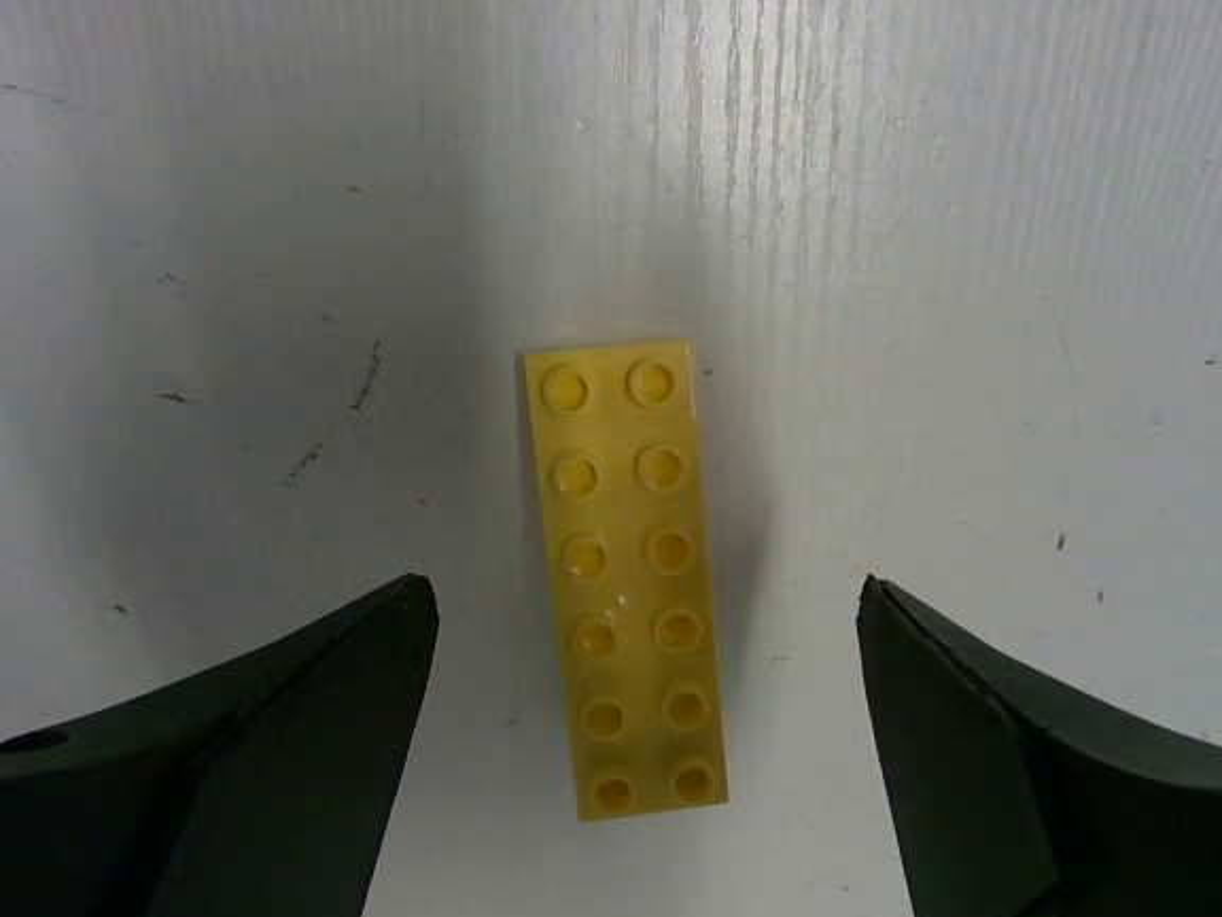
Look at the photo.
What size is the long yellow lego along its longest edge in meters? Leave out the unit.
0.093
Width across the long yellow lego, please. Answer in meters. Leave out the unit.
0.031
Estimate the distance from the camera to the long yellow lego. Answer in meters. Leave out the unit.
0.159
